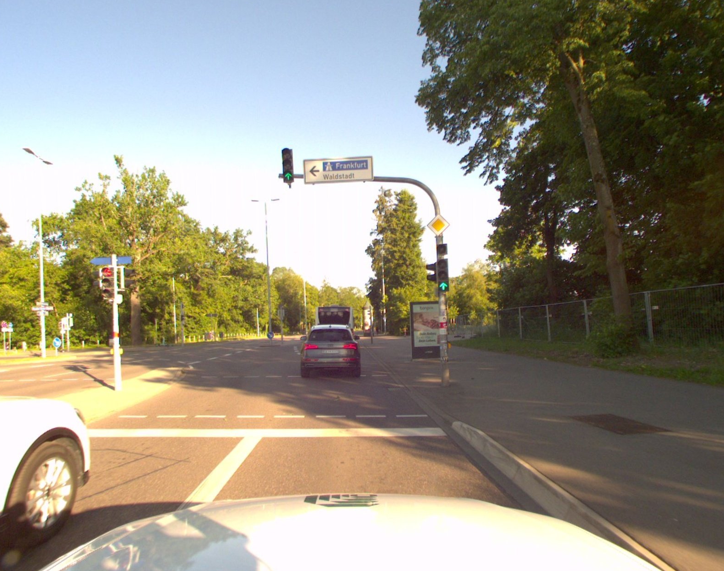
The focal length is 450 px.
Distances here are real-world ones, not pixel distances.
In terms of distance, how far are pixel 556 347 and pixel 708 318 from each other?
5202 millimetres

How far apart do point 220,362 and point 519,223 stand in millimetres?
18129

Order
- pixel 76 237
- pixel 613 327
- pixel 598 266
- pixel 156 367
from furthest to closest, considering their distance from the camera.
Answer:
pixel 76 237 > pixel 156 367 > pixel 598 266 > pixel 613 327

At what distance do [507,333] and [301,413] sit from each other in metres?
23.1

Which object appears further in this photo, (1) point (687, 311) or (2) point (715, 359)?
(1) point (687, 311)

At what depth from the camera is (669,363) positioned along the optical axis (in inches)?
456

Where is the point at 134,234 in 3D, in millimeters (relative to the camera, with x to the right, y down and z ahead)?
(-21299, -4631, 40763)

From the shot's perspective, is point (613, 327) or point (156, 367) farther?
point (156, 367)

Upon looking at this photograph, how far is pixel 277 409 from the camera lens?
8238 mm

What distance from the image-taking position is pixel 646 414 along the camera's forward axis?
21.0ft

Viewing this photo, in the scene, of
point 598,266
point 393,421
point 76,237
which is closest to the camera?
point 393,421

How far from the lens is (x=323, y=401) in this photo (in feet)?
30.6

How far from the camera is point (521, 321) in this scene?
1010 inches

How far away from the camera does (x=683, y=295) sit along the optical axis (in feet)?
48.7

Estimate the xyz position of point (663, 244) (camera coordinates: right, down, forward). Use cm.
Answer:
(1120, -146, 1767)

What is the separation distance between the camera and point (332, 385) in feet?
38.4

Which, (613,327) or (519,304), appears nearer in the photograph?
(613,327)

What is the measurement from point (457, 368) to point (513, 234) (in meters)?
14.3

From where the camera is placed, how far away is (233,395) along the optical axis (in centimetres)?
991

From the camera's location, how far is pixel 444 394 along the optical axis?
9854mm

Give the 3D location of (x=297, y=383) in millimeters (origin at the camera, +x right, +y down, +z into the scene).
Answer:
(-1836, 2730, 12211)

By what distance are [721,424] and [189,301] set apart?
7031 centimetres

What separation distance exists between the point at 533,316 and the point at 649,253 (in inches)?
428
